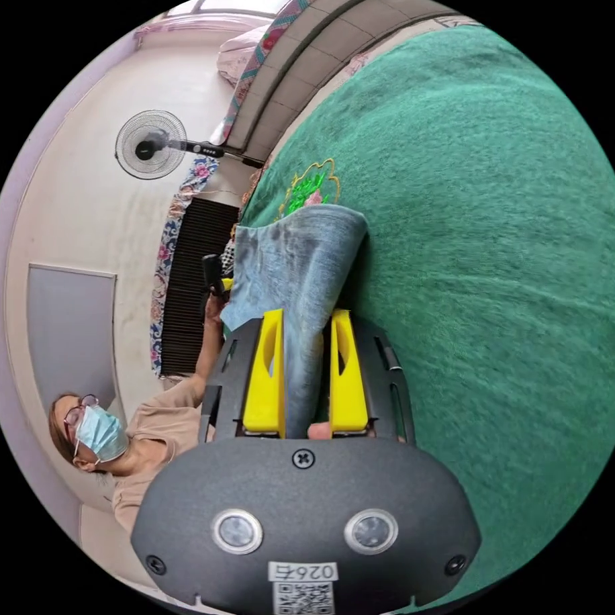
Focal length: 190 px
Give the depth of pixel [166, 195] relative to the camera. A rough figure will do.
approx. 149 centimeters

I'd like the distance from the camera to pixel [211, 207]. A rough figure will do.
approx. 157 centimeters

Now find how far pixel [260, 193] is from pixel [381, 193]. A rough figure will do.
approx. 85 centimeters

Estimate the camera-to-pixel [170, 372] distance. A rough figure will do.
approx. 165 centimeters

